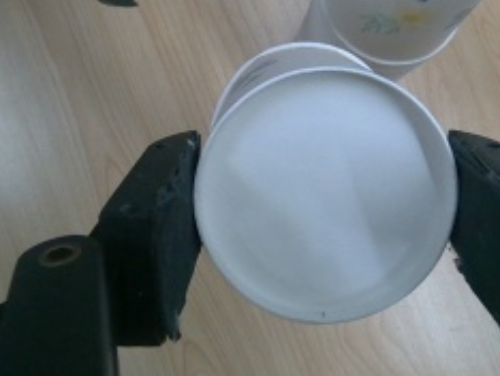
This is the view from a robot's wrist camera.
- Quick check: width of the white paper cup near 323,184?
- ~0.049 meters
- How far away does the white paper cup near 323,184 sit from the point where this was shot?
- ~0.089 meters
